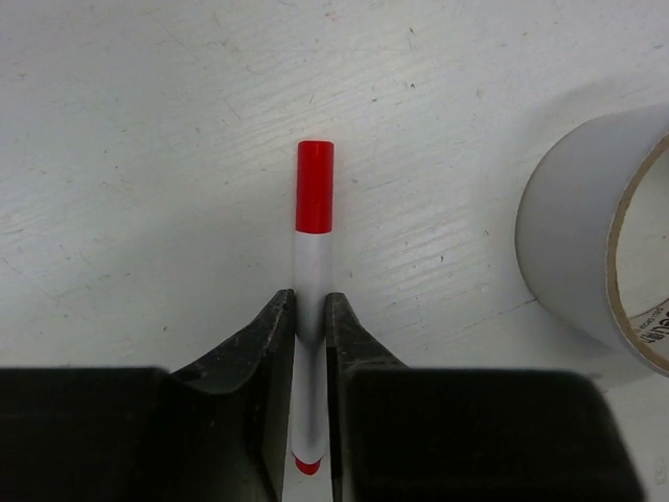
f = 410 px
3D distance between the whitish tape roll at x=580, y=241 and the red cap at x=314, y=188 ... 82 millimetres.
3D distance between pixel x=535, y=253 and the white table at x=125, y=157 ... 145 millimetres.
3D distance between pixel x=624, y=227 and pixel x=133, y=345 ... 192 millimetres.
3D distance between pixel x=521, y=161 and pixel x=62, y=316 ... 177 millimetres.
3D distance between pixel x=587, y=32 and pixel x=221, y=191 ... 141 millimetres.
